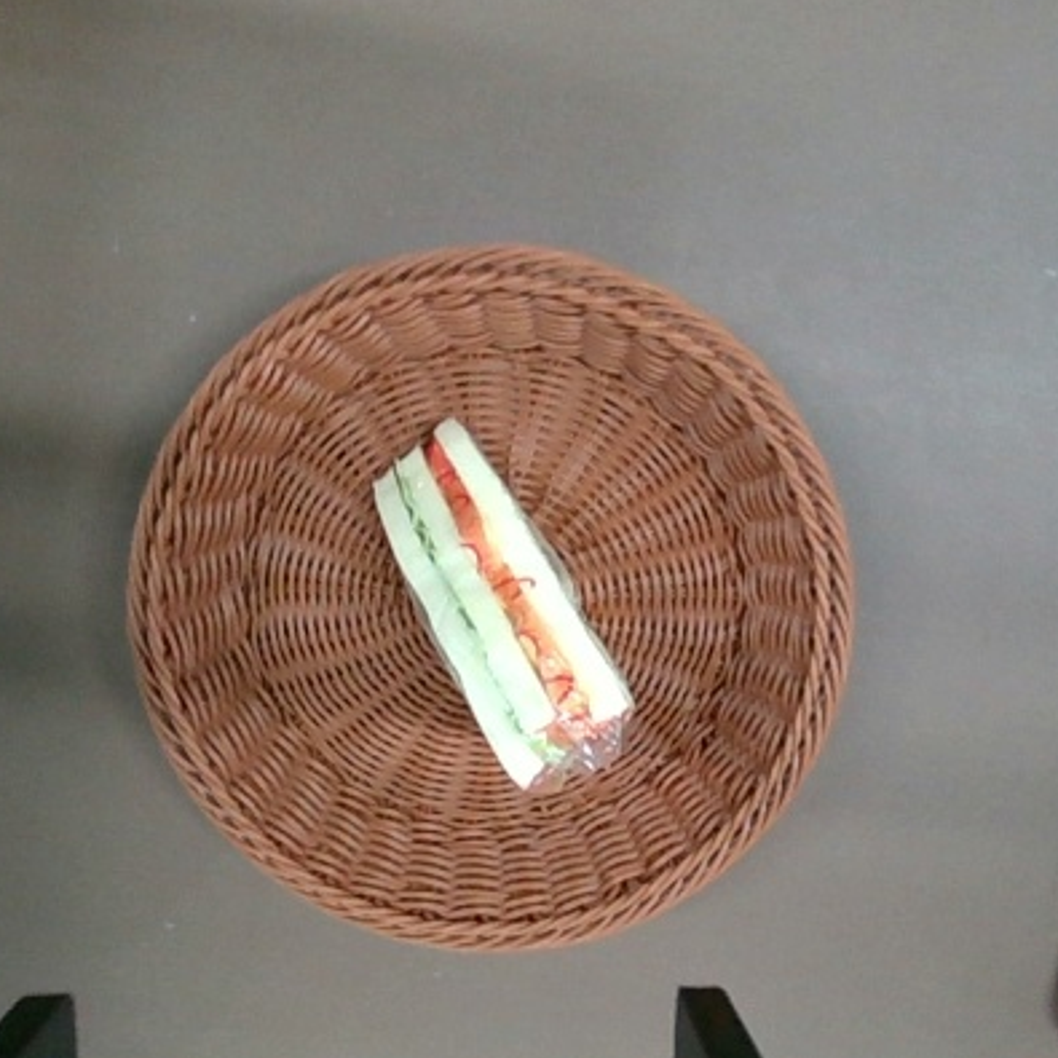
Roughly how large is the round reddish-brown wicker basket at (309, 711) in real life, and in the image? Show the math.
Actual size: about 29.0 cm
Edge pixels: (129, 597), (850, 597)
Size in the image = 850 - 129 = 721 px
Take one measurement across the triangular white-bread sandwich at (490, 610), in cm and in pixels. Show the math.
Actual size: about 5.1 cm
Edge pixels: (436, 643), (556, 572)
Size in the image = sqrt((556 - 436)^2 + (643 - 572)^2) = 139 px
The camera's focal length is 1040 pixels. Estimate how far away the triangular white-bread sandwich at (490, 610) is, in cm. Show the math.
Depth = focal length * actual size / size in the image = 1040 * 5.1 / 139 = 38.2 cm
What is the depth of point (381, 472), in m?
0.44
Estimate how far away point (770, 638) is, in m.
0.45
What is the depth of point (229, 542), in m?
0.45
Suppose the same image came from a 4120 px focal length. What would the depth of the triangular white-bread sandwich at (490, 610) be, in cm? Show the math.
Depth = focal length * actual size / size in the image = 4120 * 5.1 / 139 = 151.2 cm
